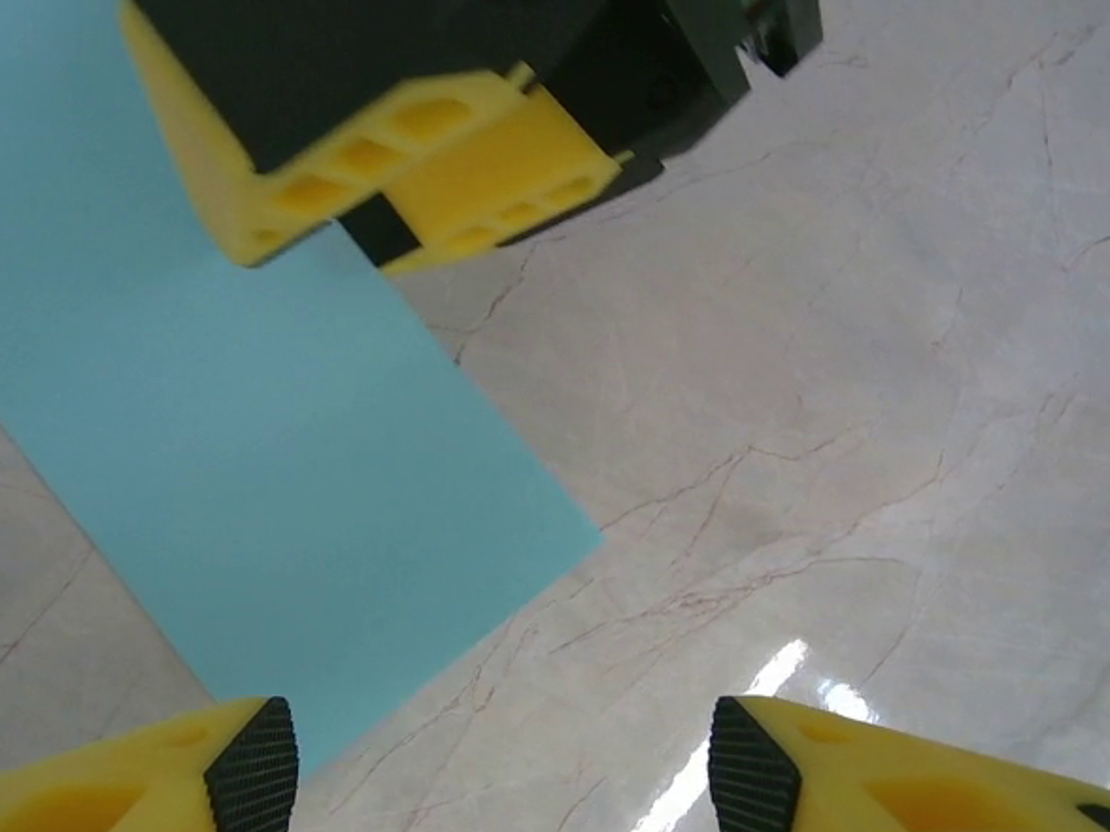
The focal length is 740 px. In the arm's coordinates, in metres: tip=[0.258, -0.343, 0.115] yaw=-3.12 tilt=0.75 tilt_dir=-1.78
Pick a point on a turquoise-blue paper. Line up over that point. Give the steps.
Turquoise-blue paper: at (314, 504)
Going straight down, the gripper lands at: (418, 700)
Error right in the image ≈ -0.028 m
Error up in the image ≈ 0.048 m
Image right, in the arm's axes = (cos(yaw), sin(yaw)) = (cos(-3.12), sin(-3.12)) = (-1.000, -0.022)
Image up, in the arm's axes = (-sin(yaw), cos(yaw)) = (0.022, -1.000)
Move = error right × image right + error up × image up = -0.028 × (-1.000, -0.022) + 0.048 × (0.022, -1.000) = (0.029, -0.047) m
Target = tip + move = (0.258, -0.343) + (0.029, -0.047) = (0.287, -0.390) m
Distance to move = √(0.029² + (-0.047)²) = 0.055 m
Lined up already (within 0.02 m)? 0.055 ≥ 0.02, so no
